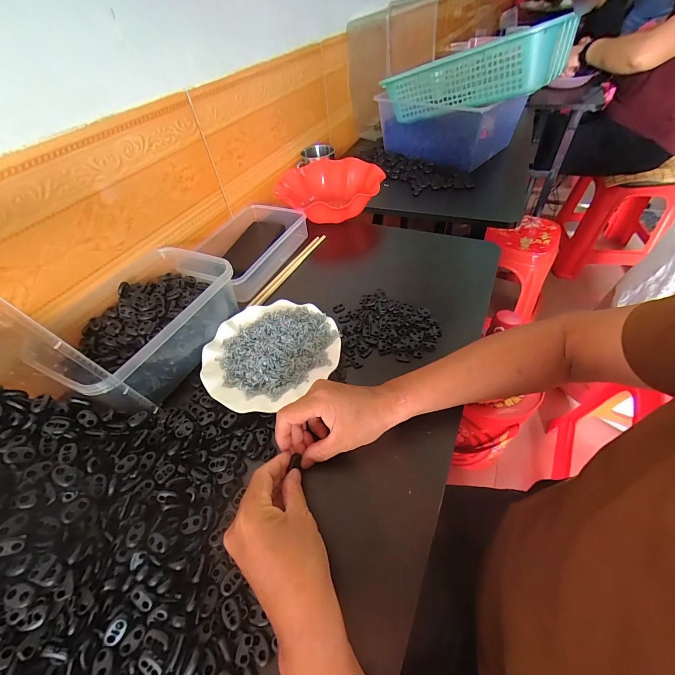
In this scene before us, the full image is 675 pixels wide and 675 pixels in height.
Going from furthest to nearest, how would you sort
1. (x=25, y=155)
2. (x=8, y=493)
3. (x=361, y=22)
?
(x=361, y=22)
(x=25, y=155)
(x=8, y=493)

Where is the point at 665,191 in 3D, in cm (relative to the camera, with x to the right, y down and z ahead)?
(126.2, -56.2, 122.3)

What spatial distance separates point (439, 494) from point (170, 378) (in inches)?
13.76

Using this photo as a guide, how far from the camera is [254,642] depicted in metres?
0.248

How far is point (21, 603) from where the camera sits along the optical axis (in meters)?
0.233

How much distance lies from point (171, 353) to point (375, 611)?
36.2 centimetres

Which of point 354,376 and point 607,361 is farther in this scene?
point 354,376

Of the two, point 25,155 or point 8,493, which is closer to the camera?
point 8,493

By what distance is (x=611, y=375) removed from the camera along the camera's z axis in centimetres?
31.6

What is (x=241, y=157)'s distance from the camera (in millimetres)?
635

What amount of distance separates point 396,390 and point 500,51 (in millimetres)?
661

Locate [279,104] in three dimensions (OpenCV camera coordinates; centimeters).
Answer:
(-13.0, -52.3, 71.1)

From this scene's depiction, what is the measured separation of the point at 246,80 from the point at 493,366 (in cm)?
67.6

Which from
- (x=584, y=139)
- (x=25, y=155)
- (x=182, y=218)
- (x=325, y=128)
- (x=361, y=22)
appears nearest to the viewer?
(x=25, y=155)

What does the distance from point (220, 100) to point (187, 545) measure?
673mm

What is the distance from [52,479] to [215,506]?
0.143 metres

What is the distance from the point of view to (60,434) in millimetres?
309

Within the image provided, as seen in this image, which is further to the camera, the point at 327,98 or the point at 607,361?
the point at 327,98

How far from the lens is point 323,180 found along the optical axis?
737 mm

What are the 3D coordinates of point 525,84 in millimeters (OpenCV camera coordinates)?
(350, -473, 594)

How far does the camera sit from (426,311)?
18.45 inches

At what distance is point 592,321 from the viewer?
330 mm

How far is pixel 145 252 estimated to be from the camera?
19.71 inches
